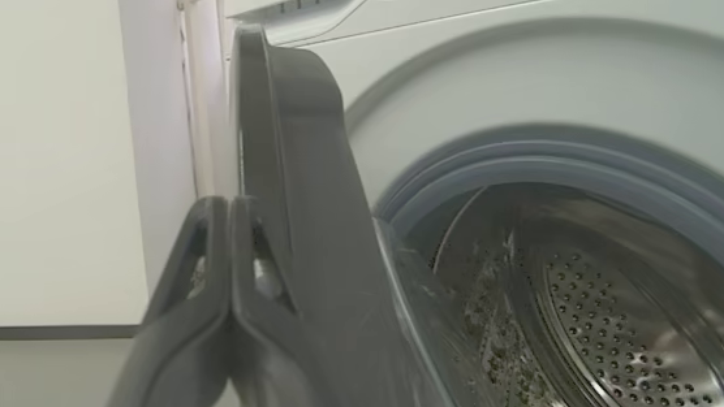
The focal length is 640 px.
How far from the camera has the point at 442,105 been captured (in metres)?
0.451

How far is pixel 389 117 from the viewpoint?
1.576ft

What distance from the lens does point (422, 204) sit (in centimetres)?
47.9

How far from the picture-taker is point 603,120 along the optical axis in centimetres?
38.0

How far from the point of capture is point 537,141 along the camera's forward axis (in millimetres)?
411

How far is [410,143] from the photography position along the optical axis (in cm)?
47.6

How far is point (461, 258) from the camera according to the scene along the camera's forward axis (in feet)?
1.681

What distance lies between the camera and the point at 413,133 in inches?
18.58
